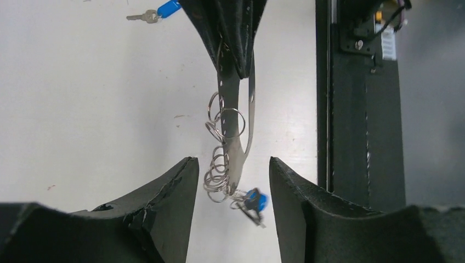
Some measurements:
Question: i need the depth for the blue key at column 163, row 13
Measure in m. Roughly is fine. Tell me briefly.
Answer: It's about 0.42 meters away.

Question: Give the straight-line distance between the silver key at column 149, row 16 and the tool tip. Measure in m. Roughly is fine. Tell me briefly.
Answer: The fingertips are 0.38 meters from the silver key at column 149, row 16.

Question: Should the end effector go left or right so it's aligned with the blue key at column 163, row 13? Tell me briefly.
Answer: Left, no doubt.

